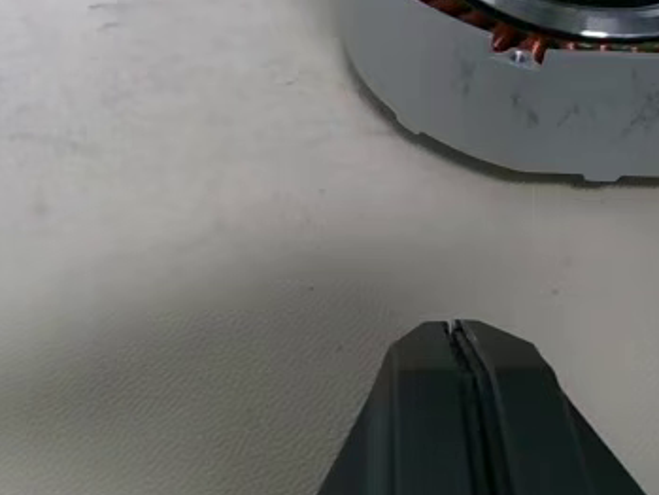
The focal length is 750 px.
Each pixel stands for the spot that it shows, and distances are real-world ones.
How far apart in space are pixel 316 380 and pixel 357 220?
0.103 feet

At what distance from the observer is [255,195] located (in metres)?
0.13

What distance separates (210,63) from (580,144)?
76 mm

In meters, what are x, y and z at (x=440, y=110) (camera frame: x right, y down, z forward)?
(0.019, -0.023, 0.124)

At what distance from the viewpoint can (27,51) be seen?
6.25 inches

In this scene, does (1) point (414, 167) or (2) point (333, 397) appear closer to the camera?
(2) point (333, 397)

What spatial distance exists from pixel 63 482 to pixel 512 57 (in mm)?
87

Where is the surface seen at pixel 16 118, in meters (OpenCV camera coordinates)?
(-0.059, -0.024, 0.146)

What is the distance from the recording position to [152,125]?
143 millimetres

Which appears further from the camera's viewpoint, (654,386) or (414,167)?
(414,167)

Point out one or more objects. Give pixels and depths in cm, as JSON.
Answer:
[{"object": "motor housing", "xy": [595, 110], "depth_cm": 11.2}]

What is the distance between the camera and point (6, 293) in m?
0.12

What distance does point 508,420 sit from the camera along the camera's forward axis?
6.9cm

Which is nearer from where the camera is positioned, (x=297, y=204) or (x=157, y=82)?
(x=297, y=204)

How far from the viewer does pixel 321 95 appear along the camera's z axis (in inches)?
5.75

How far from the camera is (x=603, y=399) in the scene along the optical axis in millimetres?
102

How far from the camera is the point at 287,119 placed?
5.58 inches

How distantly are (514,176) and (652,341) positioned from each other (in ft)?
0.13
